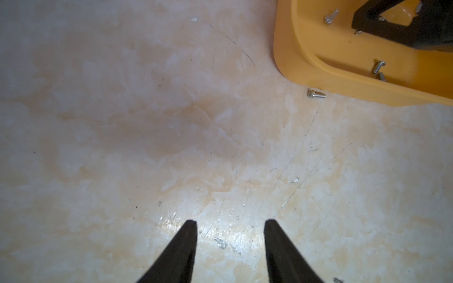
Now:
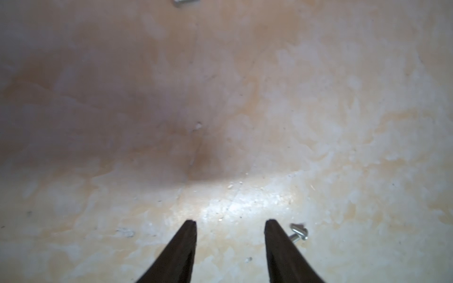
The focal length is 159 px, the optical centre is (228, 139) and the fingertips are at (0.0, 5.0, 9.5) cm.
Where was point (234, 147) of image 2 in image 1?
[314, 204]
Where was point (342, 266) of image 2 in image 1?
out of view
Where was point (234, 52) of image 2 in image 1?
[333, 138]
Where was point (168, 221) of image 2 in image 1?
[253, 245]
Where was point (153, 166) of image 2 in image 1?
[257, 198]
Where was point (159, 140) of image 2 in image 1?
[267, 181]
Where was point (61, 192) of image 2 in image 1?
[188, 195]
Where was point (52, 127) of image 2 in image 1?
[202, 145]
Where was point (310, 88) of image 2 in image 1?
[372, 180]
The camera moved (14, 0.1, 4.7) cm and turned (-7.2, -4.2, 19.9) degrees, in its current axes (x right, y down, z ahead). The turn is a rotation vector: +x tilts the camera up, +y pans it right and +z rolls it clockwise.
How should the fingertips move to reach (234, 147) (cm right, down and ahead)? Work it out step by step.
In image 1: (314, 204)
Lens distortion: small
Corrected for the turn = (314, 204) rotated by (7.2, 4.2, -19.9) degrees = (341, 149)
Disparity in x = 341 - 234 = 107 px
Pixels from centre = 341 - 228 = 113 px
Depth = (focal length * move right - pixels from centre * move ahead) / disparity = (159 * 14 - 113 * 4.7) / 107 = (2226 - 531.1) / 107 = 1694.9 / 107 = 15.8 cm
Right of the camera = (x - centre x) * depth / focal length = (234 - 228) * 15.8 / 159 = 0.6 cm
Down from the camera = (y - centre y) * depth / focal length = (147 - 139) * 15.8 / 159 = 0.8 cm
From the fingertips = (right, down, depth) - fingertips = (0.6, 0.8, 15.8) - (0.0, 5.0, 9.5) = (0.6, -4.2, 6.3) cm
Between the fingers? no
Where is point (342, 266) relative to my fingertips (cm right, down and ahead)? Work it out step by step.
In image 1: out of view, so can't triangulate
Depth: about 18.4 cm
Right of the camera: about 13.2 cm
Down from the camera: about 13.9 cm
From the fingertips = (right, down, depth) - fingertips = (13.2, 13.9, 18.4) - (0.0, 5.0, 9.5) = (13.2, 8.9, 8.9) cm
Between the fingers? no
